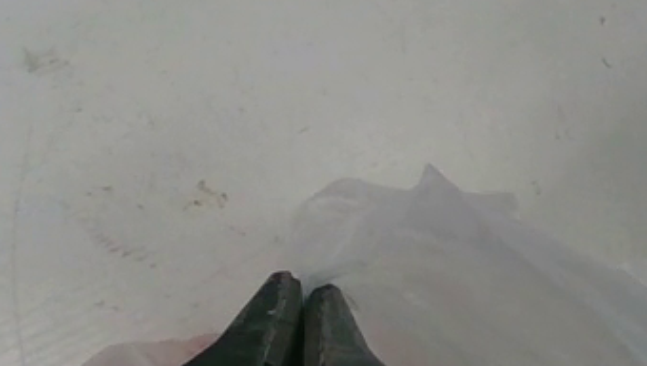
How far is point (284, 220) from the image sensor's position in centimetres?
39.3

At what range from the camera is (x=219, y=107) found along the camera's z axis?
0.401m

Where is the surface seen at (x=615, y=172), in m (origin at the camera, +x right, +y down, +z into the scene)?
(0.166, -0.006, 0.465)

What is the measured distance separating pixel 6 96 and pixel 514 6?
0.283 metres

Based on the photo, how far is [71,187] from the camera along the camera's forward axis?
1.201 feet

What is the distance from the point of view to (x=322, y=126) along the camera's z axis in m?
0.415

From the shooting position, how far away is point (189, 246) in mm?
375

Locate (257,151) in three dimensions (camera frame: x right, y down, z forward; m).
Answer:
(-0.032, -0.015, 0.400)

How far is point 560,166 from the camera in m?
0.454

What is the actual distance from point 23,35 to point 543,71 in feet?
0.915

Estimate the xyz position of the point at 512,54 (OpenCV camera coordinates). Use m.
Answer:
(0.108, -0.073, 0.469)

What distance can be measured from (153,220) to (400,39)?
0.169 meters

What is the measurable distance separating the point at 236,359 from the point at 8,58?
0.315 m

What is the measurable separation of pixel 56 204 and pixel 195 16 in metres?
0.118

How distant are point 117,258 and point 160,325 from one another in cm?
3.5

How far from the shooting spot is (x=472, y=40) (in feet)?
1.518

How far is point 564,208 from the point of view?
44.6 cm

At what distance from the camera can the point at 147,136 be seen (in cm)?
38.5
